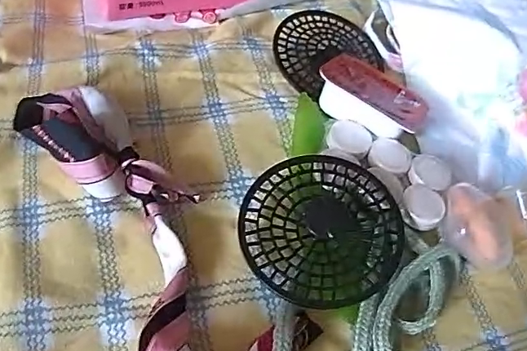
width across the black fan near (321, 233): 2.6 inches
